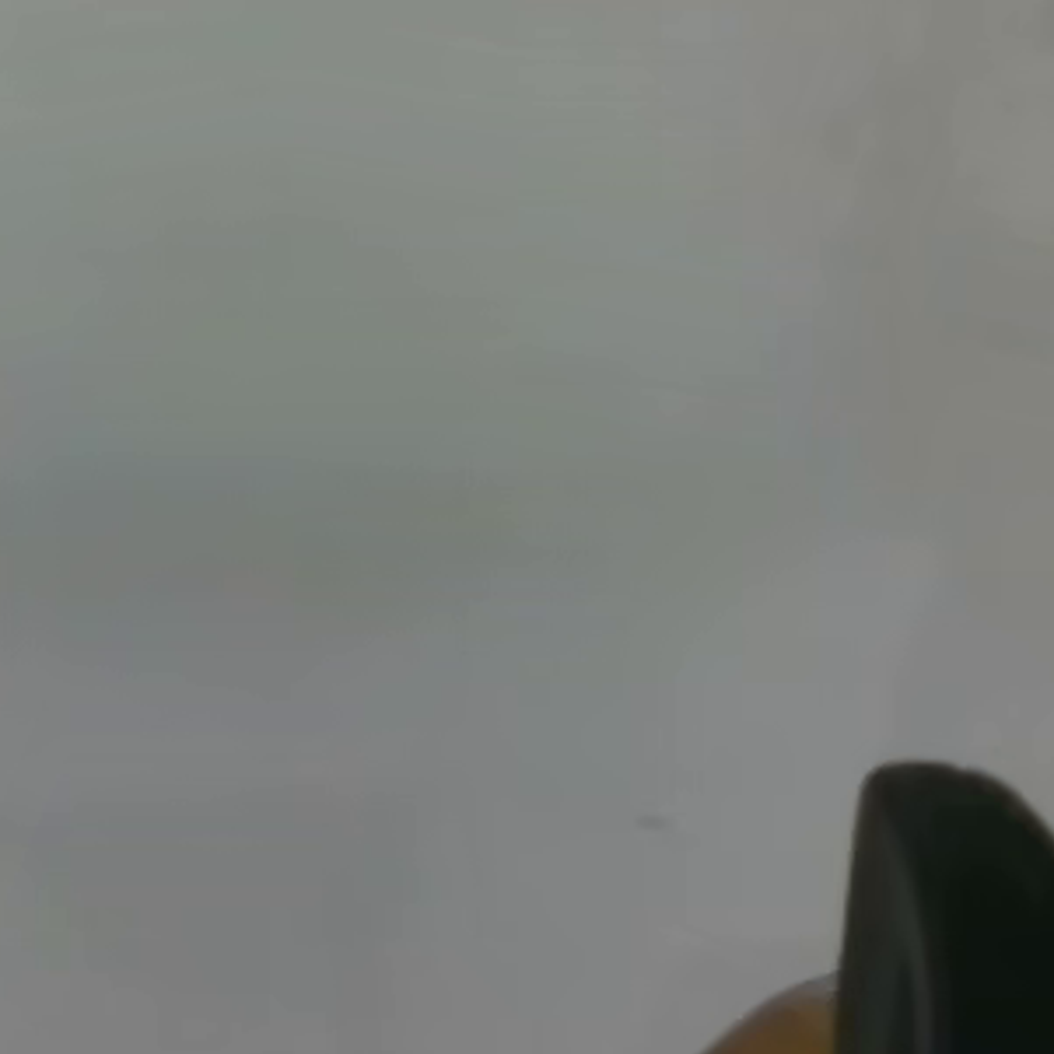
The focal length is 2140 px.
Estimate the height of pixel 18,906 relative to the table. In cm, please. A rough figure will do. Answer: 0
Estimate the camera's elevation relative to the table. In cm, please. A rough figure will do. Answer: 47
